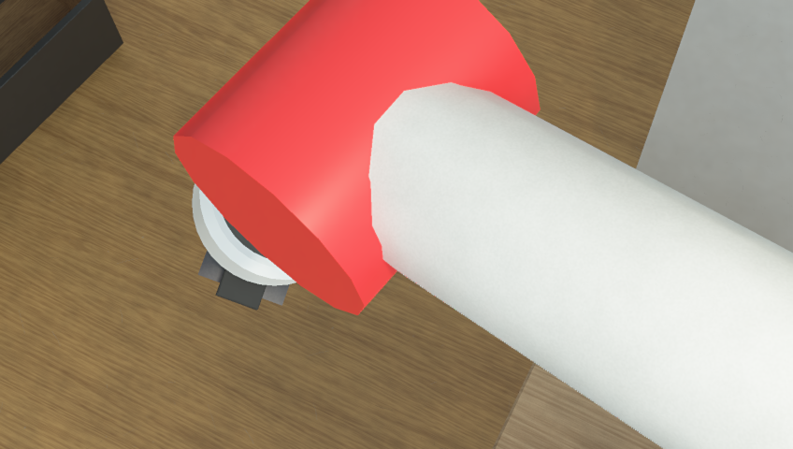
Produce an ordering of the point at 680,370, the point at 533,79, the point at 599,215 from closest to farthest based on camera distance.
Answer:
the point at 680,370 < the point at 599,215 < the point at 533,79

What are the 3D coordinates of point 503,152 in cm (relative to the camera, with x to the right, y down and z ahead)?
(3.1, -2.0, 35.0)

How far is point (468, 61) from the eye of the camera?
0.379 metres

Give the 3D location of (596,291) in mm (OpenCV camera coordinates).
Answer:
(53, 18, 324)

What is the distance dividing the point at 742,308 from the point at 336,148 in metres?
0.127

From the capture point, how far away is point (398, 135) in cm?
36.4

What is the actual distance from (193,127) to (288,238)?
4.6 centimetres

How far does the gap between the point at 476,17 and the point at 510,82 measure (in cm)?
2.4

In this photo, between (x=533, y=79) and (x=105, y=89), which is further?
(x=105, y=89)

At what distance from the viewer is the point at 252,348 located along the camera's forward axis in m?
1.685

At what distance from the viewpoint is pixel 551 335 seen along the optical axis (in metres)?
0.334

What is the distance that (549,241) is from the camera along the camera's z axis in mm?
333

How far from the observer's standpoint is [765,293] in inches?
12.08

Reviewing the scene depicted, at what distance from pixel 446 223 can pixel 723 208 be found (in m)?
1.000

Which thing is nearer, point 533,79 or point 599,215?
point 599,215

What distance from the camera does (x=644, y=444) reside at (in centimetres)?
81.4

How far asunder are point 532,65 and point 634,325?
1551 millimetres

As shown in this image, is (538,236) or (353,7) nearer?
(538,236)

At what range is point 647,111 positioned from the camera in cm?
180.3

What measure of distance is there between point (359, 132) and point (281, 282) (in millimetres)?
191

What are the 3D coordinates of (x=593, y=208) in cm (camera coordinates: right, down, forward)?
(5.3, -0.4, 33.3)

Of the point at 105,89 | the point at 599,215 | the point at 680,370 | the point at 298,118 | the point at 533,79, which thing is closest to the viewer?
the point at 680,370

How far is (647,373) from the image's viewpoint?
31.6cm
